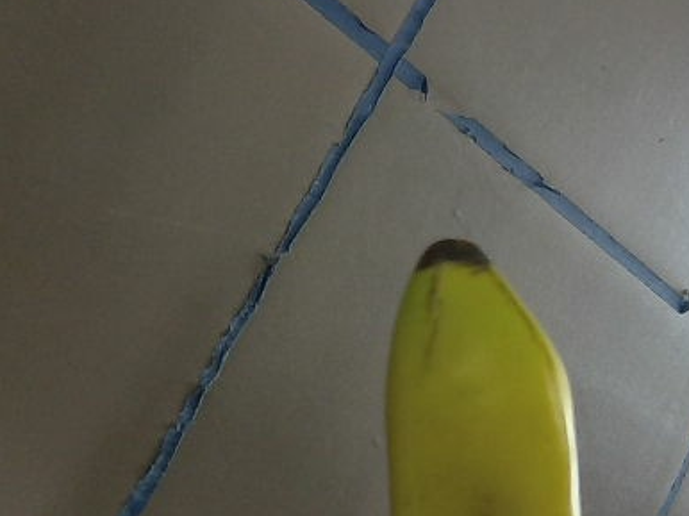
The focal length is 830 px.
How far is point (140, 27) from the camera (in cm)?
31.6
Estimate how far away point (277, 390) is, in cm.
38.6
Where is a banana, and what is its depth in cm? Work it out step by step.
Location: (479, 397)
Opposite edges: (389, 444), (573, 433)
Size in the image = sqrt((573 - 389)^2 + (444 - 433)^2) = 184 px
Real size: about 3.0 cm
Depth = focal length * real size / size in the image = 830 * 3.0 / 184 = 13.5 cm
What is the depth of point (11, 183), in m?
0.299
